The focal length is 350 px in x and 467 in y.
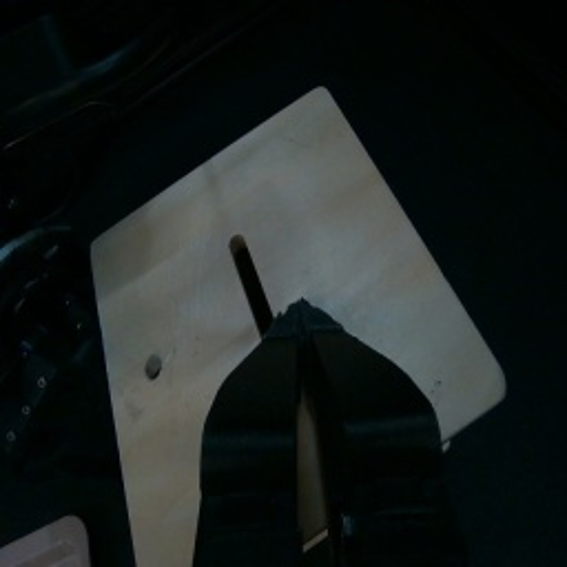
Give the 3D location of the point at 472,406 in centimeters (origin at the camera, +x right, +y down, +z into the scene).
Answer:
(6.7, 3.4, 12.4)

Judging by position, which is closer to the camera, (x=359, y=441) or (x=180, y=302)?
(x=359, y=441)

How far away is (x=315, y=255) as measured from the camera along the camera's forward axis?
158 mm

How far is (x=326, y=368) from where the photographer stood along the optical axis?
9.5cm

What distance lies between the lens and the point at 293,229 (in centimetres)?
16.5

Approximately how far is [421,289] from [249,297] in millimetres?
74

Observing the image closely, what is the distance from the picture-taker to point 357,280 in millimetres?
150

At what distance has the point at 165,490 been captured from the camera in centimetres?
13.3

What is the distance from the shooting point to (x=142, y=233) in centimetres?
18.2

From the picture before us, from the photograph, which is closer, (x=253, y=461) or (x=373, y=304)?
(x=253, y=461)

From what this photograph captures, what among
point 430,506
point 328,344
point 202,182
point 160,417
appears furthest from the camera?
point 202,182

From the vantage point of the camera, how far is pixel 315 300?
0.491 ft

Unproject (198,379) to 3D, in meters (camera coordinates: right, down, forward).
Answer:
(-0.037, 0.031, 0.147)

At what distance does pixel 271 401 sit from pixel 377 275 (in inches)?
3.25

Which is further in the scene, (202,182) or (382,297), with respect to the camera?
(202,182)

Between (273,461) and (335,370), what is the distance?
29 mm

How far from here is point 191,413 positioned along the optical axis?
142mm

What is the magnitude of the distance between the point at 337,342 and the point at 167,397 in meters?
0.080

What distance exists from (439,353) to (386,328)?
2.1cm

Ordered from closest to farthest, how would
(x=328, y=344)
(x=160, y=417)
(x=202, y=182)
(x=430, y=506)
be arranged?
(x=430, y=506)
(x=328, y=344)
(x=160, y=417)
(x=202, y=182)

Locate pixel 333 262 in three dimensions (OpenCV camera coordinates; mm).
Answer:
(21, -6, 155)

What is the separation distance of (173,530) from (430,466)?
9.9 centimetres

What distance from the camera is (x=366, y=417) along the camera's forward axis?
0.076 meters
